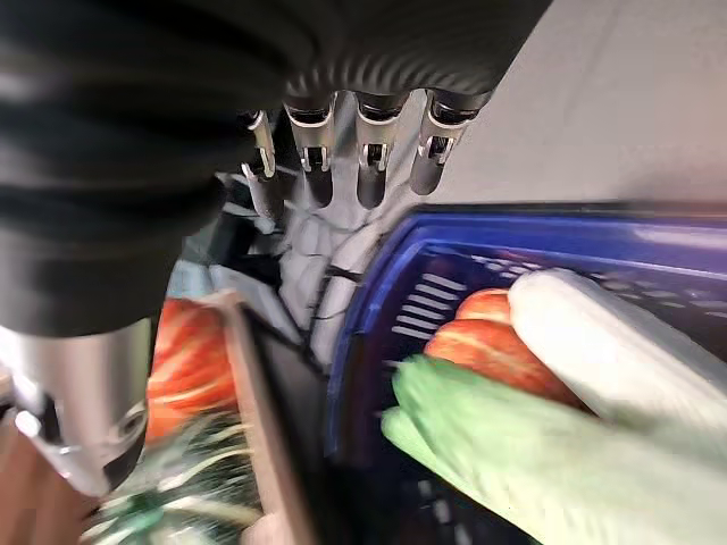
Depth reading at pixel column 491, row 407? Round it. Maybe 25cm.
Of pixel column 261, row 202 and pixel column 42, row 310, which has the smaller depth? It's pixel column 42, row 310.
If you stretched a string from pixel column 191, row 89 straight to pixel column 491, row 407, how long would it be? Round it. roughly 26cm
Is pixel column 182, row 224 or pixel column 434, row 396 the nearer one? Looks like pixel column 182, row 224.
